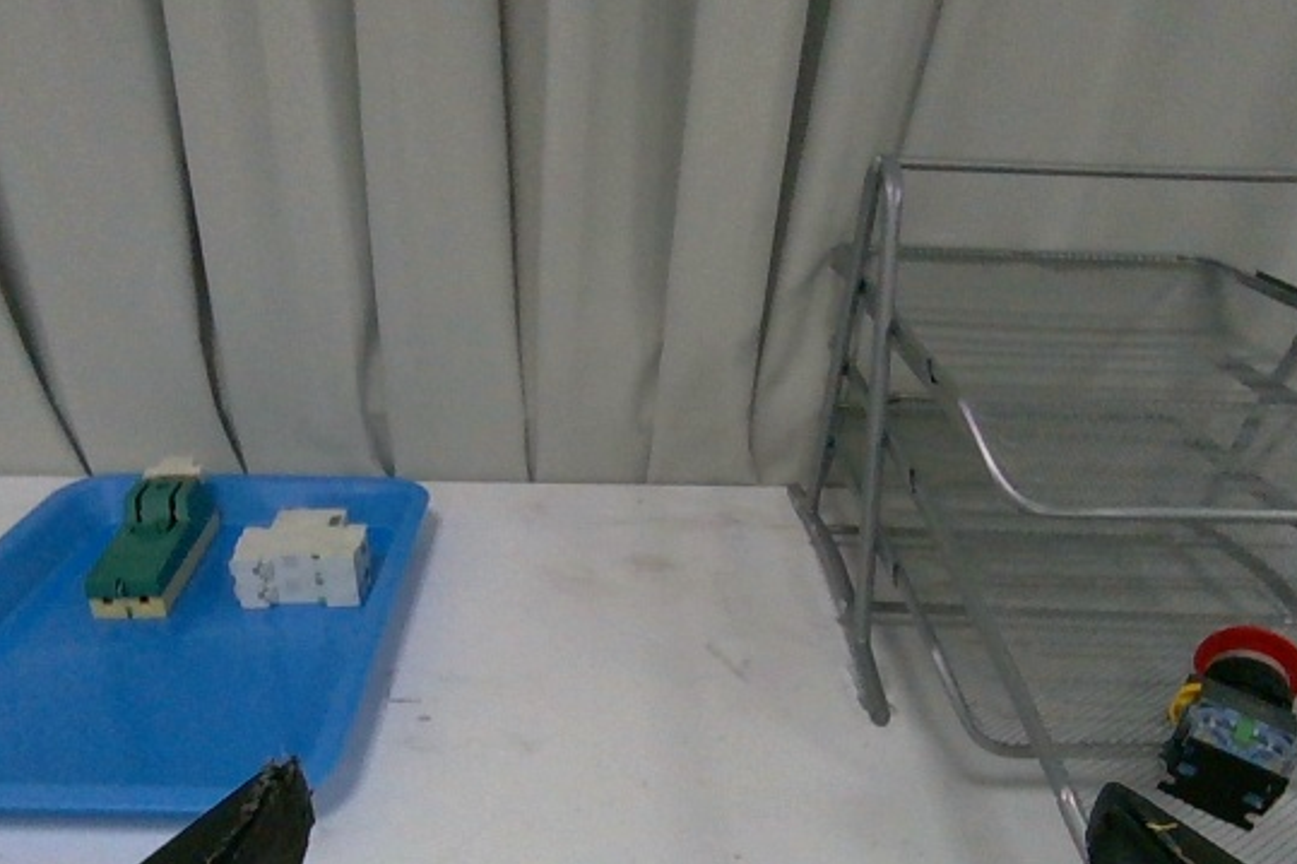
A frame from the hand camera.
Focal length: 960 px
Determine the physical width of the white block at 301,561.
~8.2 cm

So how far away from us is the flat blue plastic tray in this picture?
~51.4 cm

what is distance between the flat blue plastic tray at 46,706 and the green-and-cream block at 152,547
~12.7 cm

